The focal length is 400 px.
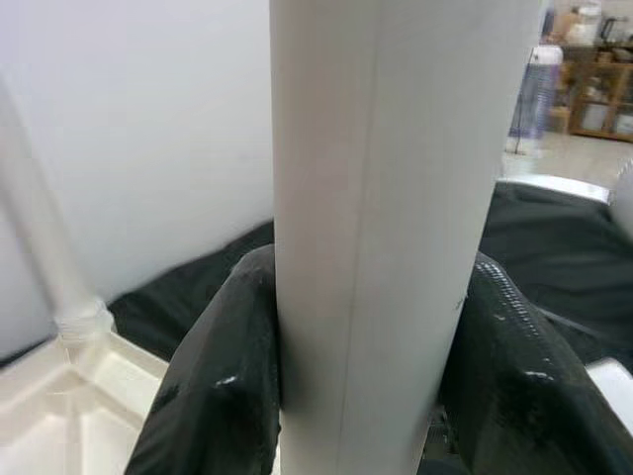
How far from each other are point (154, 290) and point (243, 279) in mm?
511

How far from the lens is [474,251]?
62mm

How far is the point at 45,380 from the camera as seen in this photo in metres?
0.419

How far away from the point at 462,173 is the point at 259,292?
0.038 m

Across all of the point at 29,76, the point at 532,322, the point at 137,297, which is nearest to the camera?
the point at 532,322

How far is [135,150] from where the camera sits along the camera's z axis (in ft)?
1.571

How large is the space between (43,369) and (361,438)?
475mm

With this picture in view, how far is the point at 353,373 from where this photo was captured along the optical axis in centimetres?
6.5

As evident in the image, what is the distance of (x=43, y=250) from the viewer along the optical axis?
0.413 meters

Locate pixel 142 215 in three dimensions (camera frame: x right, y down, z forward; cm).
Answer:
(-22.2, -2.5, 50.0)

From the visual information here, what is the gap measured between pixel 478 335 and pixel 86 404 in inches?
17.36

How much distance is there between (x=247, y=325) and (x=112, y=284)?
1.602 feet

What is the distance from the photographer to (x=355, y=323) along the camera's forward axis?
0.199 feet

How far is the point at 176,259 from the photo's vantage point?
0.558m

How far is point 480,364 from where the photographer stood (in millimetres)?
61

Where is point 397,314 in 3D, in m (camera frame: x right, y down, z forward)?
(0.011, 0.012, 0.060)

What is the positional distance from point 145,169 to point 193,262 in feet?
0.515

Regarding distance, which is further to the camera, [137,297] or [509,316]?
[137,297]

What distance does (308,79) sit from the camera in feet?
0.176

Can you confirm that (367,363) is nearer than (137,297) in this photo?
Yes

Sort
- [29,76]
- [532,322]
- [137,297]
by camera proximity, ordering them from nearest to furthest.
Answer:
[532,322]
[29,76]
[137,297]

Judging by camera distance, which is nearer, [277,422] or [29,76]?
[277,422]

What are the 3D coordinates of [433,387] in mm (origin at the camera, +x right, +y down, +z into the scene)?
(20, 27, 71)
